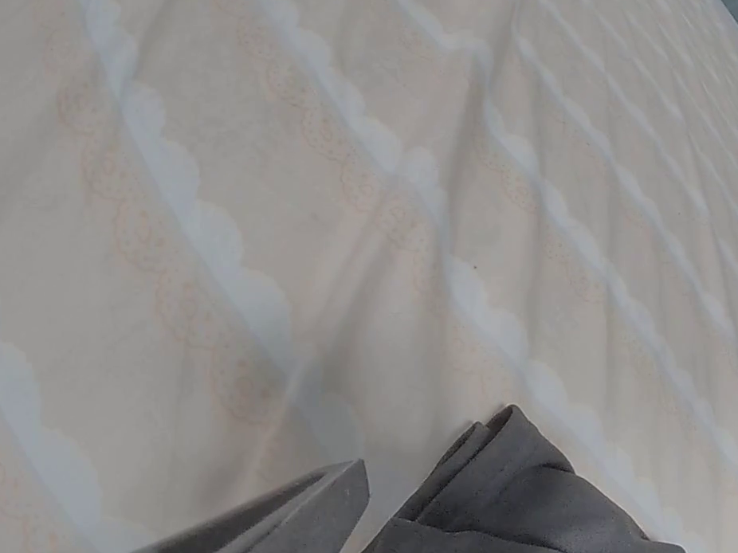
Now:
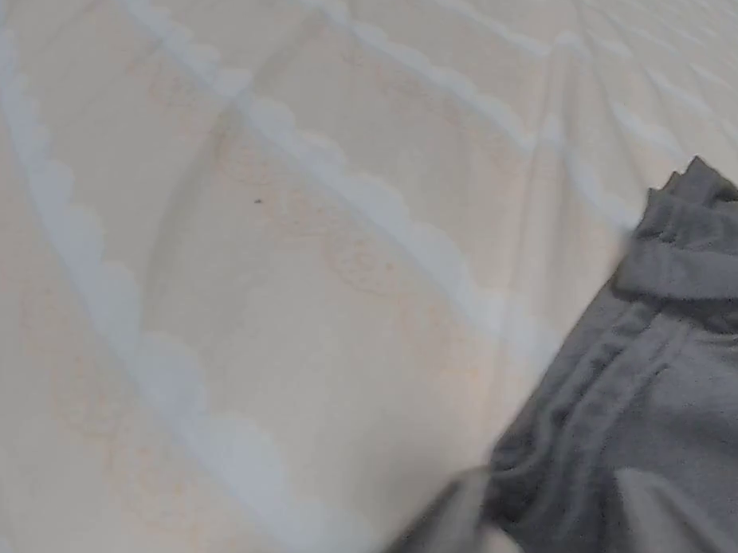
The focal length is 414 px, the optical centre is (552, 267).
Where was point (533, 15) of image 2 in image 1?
[416, 78]
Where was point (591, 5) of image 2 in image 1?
[522, 58]
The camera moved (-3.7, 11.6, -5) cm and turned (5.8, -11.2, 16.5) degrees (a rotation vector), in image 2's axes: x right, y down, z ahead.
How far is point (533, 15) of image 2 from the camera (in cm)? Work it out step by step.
Match in image 1: (416, 78)
Lens distortion: too large to triangulate
Depth ≈ 25.6 cm
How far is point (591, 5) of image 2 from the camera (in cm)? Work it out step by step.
Match in image 1: (522, 58)
Lens distortion: too large to triangulate
Depth ≈ 31.5 cm
